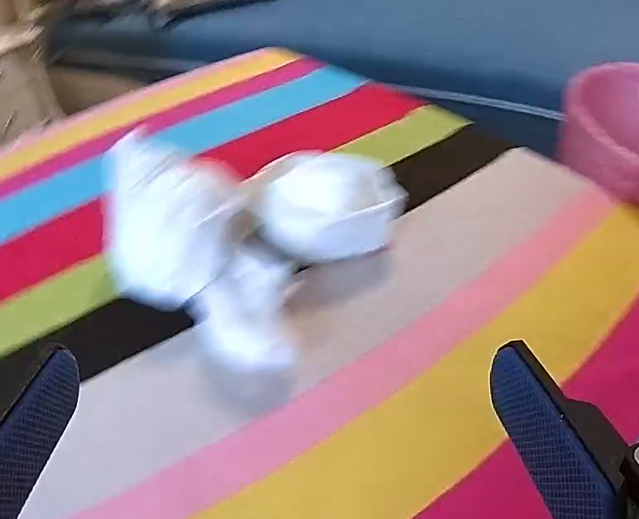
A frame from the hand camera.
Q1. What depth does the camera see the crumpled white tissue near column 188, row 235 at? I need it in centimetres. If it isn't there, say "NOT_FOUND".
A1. 21.7

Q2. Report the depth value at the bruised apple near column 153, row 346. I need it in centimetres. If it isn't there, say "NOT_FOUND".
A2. NOT_FOUND

